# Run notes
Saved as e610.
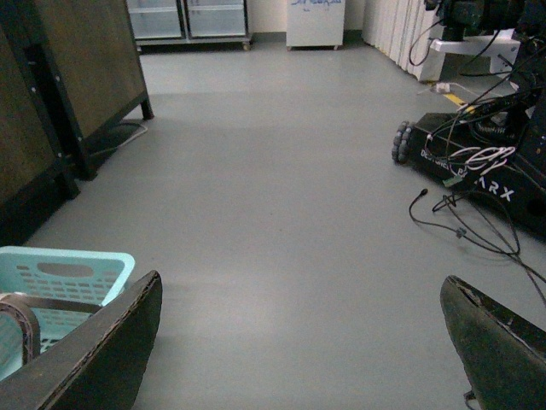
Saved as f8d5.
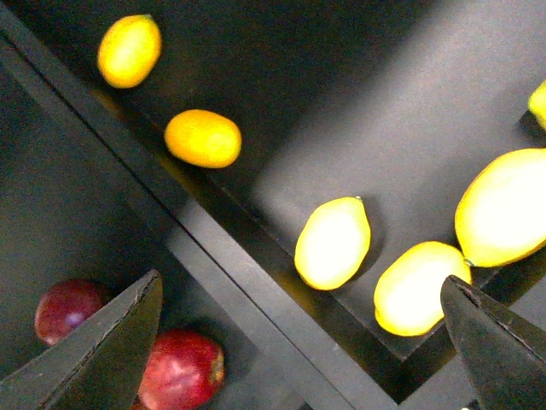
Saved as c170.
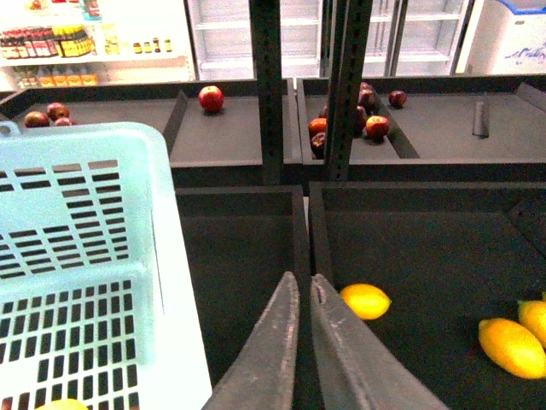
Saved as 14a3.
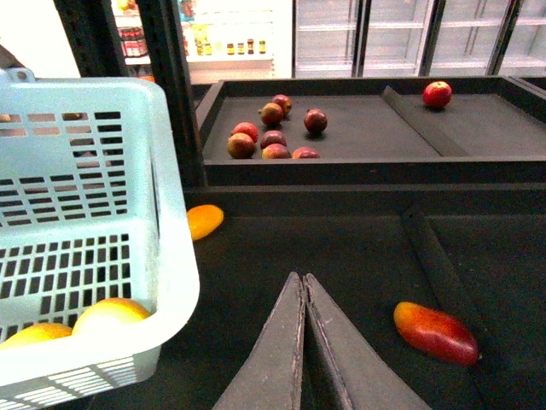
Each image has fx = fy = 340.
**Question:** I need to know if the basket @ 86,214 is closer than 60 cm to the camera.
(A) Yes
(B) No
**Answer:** (A) Yes

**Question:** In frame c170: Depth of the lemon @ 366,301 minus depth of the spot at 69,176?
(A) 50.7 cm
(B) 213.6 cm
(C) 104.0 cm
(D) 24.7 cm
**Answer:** (D) 24.7 cm

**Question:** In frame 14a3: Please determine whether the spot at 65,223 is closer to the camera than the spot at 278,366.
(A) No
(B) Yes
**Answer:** (A) No

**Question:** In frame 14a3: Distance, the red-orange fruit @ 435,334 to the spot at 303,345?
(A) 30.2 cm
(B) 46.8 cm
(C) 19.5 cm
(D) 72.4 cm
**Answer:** (B) 46.8 cm

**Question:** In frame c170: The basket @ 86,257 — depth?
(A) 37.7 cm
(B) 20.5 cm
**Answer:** (A) 37.7 cm

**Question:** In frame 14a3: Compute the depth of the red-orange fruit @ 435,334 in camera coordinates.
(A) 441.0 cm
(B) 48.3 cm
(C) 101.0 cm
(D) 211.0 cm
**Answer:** (B) 48.3 cm

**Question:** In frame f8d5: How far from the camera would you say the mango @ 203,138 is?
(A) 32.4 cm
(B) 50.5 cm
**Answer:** (A) 32.4 cm

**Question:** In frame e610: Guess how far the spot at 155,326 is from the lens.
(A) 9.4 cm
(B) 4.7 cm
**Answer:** (A) 9.4 cm

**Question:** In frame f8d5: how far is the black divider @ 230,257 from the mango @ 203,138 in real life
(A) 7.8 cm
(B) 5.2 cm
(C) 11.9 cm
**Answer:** (C) 11.9 cm

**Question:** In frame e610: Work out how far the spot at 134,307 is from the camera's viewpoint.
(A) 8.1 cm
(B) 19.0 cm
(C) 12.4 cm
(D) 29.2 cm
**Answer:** (A) 8.1 cm

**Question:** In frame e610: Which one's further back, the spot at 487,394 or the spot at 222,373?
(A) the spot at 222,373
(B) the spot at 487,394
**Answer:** (A) the spot at 222,373

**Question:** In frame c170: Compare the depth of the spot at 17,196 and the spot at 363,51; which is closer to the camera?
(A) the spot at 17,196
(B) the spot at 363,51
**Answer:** (A) the spot at 17,196

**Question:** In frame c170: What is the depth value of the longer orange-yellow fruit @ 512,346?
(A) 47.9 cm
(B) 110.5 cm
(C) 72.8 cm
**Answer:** (A) 47.9 cm

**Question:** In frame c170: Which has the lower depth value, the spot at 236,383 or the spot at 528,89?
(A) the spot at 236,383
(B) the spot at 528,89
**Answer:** (A) the spot at 236,383

